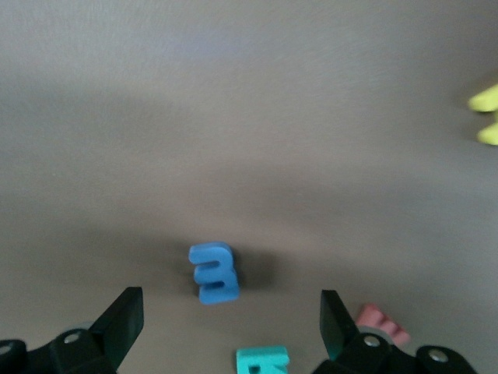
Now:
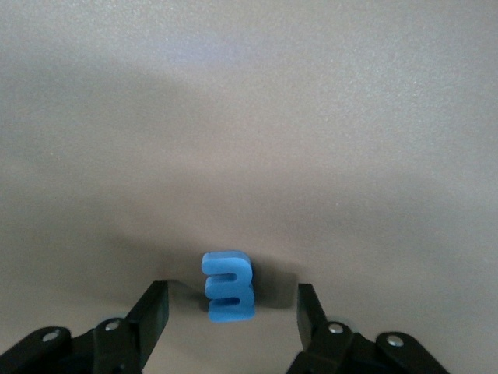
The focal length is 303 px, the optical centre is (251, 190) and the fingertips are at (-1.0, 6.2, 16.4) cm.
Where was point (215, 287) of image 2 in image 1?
[202, 274]
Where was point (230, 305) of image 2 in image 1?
[217, 288]
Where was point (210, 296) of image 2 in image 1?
[199, 282]
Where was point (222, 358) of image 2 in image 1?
[213, 333]
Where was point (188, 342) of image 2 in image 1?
[182, 320]
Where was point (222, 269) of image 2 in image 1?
[207, 257]
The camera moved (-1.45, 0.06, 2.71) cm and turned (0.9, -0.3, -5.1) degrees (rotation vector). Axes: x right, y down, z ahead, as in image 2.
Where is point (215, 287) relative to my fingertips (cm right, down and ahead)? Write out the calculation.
In image 1: (202, 274)
Lens distortion: small
With the camera's turn undone = (202, 274) rotated by (-0.9, 0.3, 5.1) degrees = (196, 274)
Shift in x = 196 - 215 = -19 px
Pixels from centre = 196 - 251 = -55 px
Depth = (focal length × move right - pixels from centre × move ahead) / shift = (303 × (-1.45) - (-55) × 2.71) / (-19) = (-439.35 - (-149.05)) / (-19) = -290.3 / (-19) = 15.3 cm
Right of the camera = (x - centre x) × depth / focal length = (215 - 251) × 15.3 / 303 = -1.8 cm
Down from the camera = (y - centre y) × depth / focal length = (287 - 190) × 15.3 / 303 = 4.9 cm
Offset = (right, down, depth) - fingertips = (-1.8, 4.9, 15.3) - (-1.0, 6.2, 16.4) = (-0.8, -1.3, -1.1) cm
Between the fingers? maybe
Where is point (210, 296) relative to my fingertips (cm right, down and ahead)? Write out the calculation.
In image 1: (199, 282)
Lens distortion: small
With the camera's turn undone = (199, 282) rotated by (-0.9, 0.3, 5.1) degrees = (192, 282)
Shift in x = 192 - 210 = -18 px
Pixels from centre = 192 - 251 = -59 px
Depth = (focal length × move right - pixels from centre × move ahead) / shift = (303 × (-1.45) - (-59) × 2.71) / (-18) = (-439.35 - (-159.89)) / (-18) = -279.46 / (-18) = 15.5 cm
Right of the camera = (x - centre x) × depth / focal length = (210 - 251) × 15.5 / 303 = -2.1 cm
Down from the camera = (y - centre y) × depth / focal length = (296 - 190) × 15.5 / 303 = 5.4 cm
Offset = (right, down, depth) - fingertips = (-2.1, 5.4, 15.5) - (-1.0, 6.2, 16.4) = (-1.1, -0.8, -0.9) cm
Between the fingers? yes
